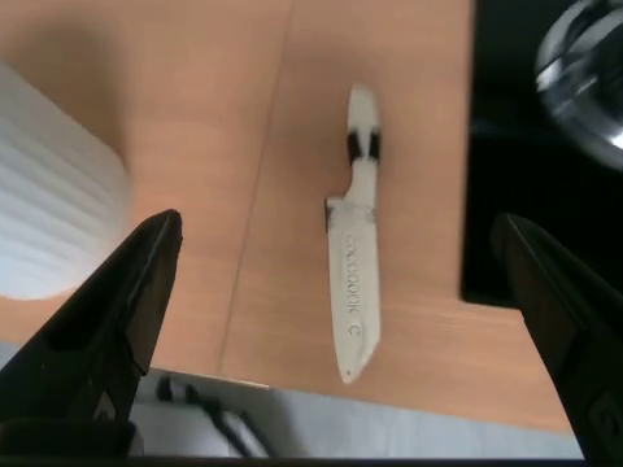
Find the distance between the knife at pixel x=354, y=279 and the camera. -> approx. 37.4 centimeters
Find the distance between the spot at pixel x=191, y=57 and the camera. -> approx. 47.3 centimeters
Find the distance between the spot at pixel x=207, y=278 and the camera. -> approx. 39.1 centimeters
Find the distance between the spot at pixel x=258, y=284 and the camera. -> approx. 38.7 centimeters
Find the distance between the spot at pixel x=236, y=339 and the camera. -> approx. 37.2 centimeters
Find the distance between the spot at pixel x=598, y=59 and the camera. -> approx. 42.6 centimeters
